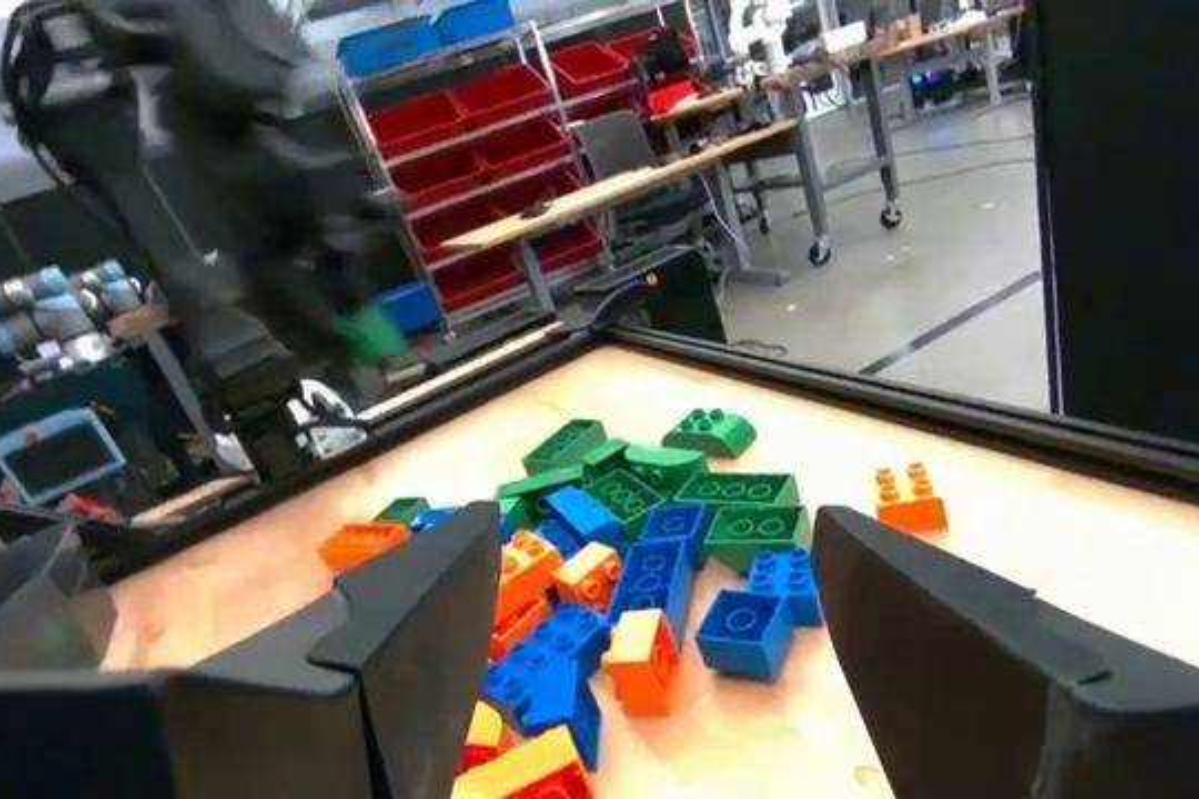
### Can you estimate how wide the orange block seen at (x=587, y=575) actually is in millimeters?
30

